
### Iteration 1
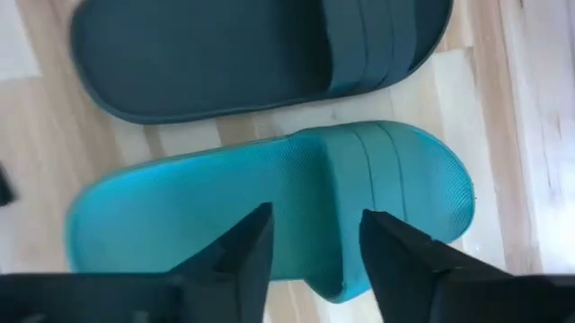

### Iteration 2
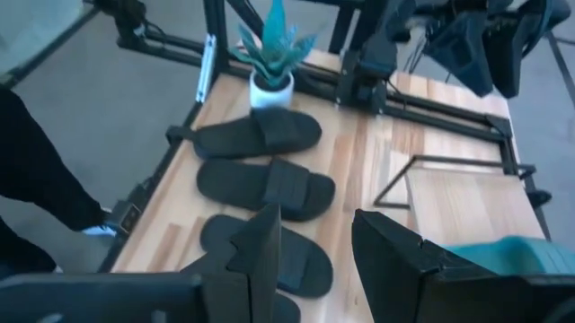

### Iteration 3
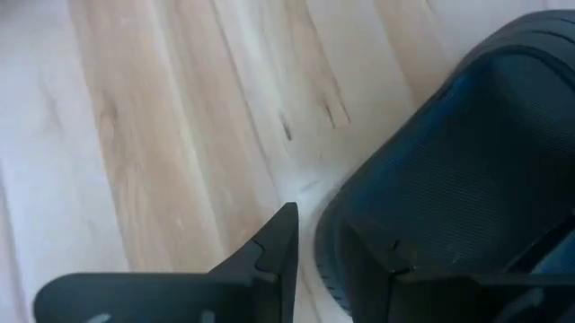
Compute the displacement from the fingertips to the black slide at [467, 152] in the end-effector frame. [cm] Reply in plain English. 7.0 cm right, 1.4 cm up and 2.9 cm forward in the gripper frame.
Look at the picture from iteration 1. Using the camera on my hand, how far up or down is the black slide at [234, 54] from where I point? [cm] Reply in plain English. Go 5.5 cm up.
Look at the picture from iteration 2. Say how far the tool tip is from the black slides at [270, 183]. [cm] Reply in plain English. The black slides at [270, 183] are 42.0 cm away.
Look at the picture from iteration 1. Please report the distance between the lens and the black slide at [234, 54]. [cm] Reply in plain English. 17.1 cm from the camera.
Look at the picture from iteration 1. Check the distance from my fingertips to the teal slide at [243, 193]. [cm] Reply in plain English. 7.9 cm from the fingertips.
